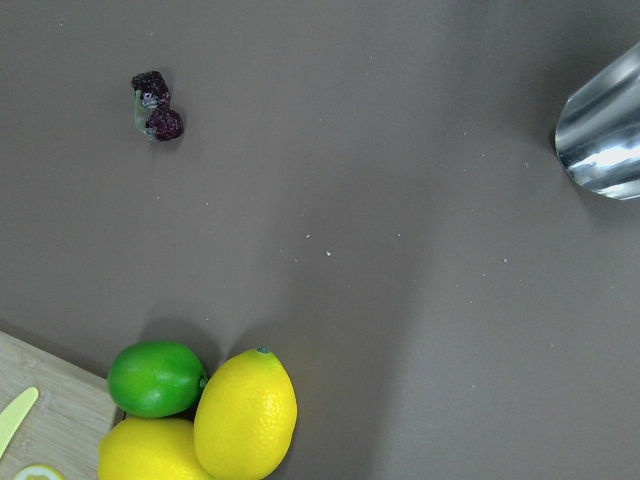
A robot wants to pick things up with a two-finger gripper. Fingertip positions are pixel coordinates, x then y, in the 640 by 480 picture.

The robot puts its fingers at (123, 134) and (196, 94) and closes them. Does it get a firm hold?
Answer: Yes

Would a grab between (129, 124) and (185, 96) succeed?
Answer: Yes

